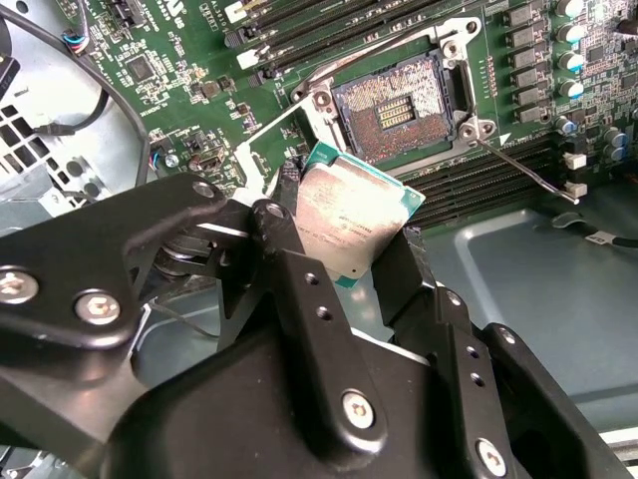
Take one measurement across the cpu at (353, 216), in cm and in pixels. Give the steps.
Real span ≈ 4.2 cm
Edges: (303, 174), (387, 244)
Span in pixels = √((387 - 303)² + (244 - 174)²) = 109 px
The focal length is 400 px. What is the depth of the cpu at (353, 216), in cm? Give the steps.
Distance = focal length × real span / span in pixels = 400 × 4.2 / 109 = 15.4 cm
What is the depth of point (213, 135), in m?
0.23
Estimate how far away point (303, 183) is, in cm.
14.0
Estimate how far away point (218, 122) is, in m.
0.23
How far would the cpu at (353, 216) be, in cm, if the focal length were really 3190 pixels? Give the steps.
Distance = focal length × real span / span in pixels = 3190 × 4.2 / 109 = 122.9 cm
